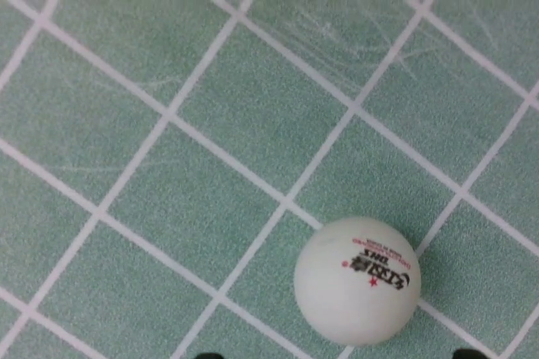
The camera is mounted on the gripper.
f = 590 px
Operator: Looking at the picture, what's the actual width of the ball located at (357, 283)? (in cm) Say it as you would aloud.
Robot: four centimetres
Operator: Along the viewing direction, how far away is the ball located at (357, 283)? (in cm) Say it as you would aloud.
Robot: seventeen centimetres
